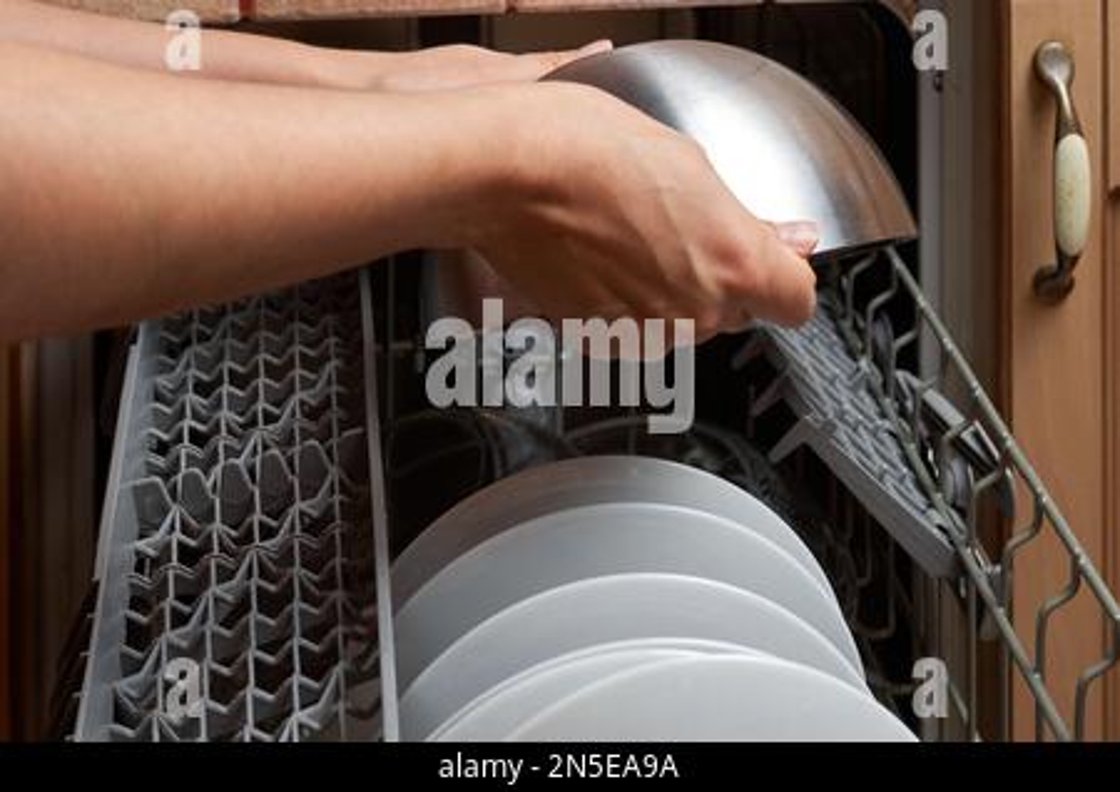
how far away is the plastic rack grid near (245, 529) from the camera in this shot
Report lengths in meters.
1.276 m
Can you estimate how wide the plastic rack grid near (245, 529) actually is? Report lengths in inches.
5.7 in
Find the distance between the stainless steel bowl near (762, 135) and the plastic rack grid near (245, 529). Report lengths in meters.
0.348 m
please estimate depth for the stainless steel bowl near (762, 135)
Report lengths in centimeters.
128.5 cm
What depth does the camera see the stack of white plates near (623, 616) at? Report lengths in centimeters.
112.1 cm
